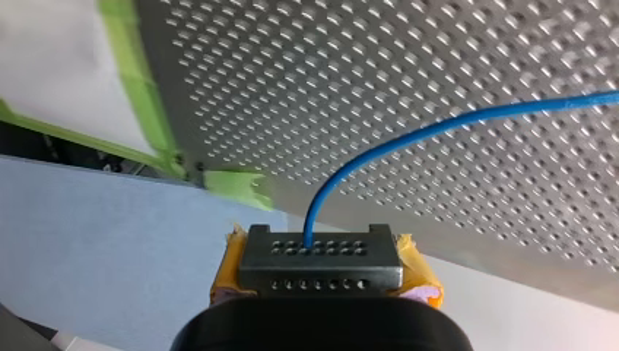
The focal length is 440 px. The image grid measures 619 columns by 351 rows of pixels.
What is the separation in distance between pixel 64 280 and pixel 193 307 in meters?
0.239

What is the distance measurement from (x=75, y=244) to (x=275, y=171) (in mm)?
411

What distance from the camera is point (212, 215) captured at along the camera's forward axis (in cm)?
59.4

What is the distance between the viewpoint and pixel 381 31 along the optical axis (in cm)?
31.9

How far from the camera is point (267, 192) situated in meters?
0.519

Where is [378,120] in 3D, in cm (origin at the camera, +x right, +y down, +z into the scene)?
(5.8, -5.8, 38.0)

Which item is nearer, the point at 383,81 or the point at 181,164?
the point at 383,81

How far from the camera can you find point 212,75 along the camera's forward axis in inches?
16.42

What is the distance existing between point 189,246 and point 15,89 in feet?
1.003

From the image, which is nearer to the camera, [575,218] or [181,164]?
[575,218]

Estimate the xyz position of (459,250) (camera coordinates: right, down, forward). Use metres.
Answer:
(0.157, 0.067, 0.467)

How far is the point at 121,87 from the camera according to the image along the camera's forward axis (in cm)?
47.8

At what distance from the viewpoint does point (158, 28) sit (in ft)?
1.301

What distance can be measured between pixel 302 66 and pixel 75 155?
862 millimetres

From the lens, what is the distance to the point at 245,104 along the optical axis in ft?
1.398

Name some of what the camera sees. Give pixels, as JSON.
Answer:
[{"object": "blue cable", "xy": [438, 127]}]

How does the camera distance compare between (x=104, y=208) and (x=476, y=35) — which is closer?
(x=476, y=35)

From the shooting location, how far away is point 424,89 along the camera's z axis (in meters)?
0.341
